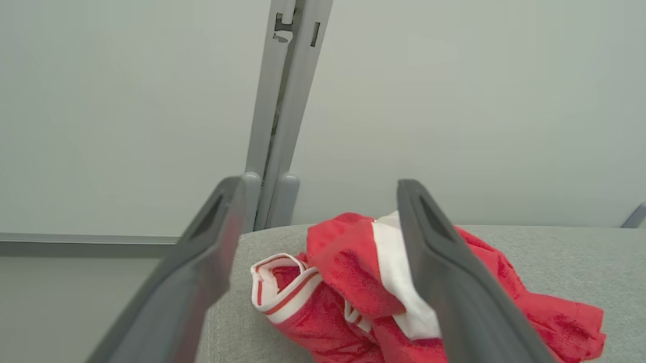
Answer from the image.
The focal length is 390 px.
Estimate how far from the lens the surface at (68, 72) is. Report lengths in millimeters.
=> 504 mm
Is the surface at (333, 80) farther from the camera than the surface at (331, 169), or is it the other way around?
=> the surface at (331, 169)
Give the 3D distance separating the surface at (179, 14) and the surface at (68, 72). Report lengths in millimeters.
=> 176 mm
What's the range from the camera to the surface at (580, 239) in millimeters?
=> 492 mm
